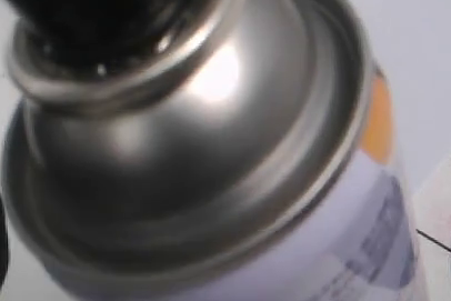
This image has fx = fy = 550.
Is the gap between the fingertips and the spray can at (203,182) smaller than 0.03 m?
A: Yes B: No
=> B
